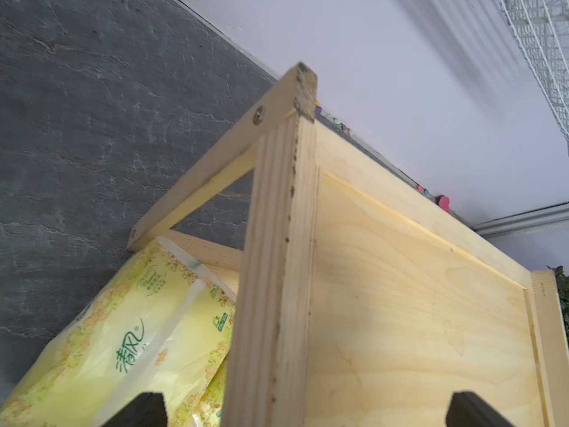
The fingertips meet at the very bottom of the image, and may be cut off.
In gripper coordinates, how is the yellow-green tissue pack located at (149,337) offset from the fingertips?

left by 10.3 cm, down by 6.2 cm, forward by 9.3 cm

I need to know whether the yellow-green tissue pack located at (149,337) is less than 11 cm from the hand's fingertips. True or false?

false

